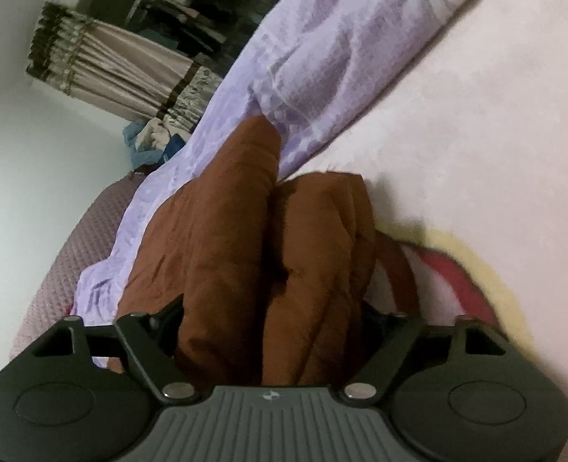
Input: depth from camera for the striped curtain at pixel (111, 75)
Answer in m. Digits only.
Output: 2.039
Input: What distance separates the surface at (510, 317) from the camera, in m? Digits only.
Output: 0.089
Input: The surface at (406, 46) or the surface at (422, 443), which one's closer?
Output: surface at (422, 443)
Input: Which is nearer to us in this shot, the surface at (225, 5) or the garment at pixel (236, 241)?
Output: garment at pixel (236, 241)
